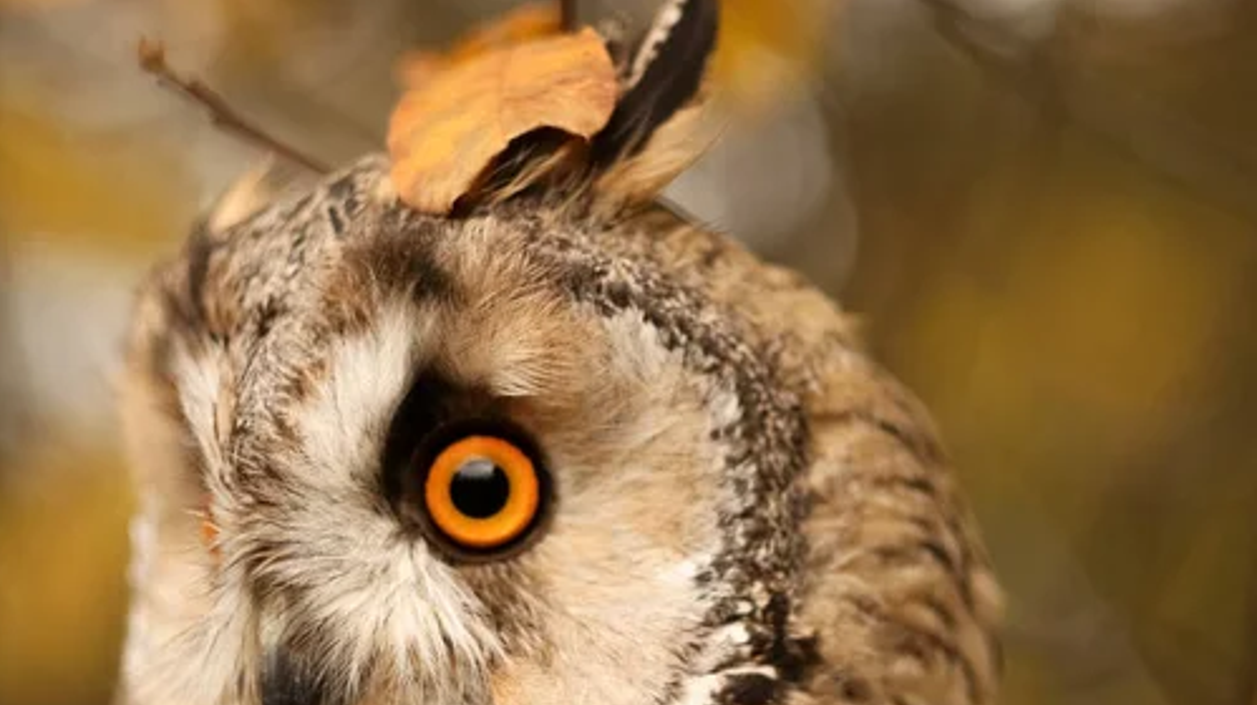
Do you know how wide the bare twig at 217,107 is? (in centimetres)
0.3
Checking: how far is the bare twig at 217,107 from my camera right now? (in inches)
10.8
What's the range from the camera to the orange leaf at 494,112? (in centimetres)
26.4
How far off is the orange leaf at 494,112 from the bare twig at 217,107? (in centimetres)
3.7
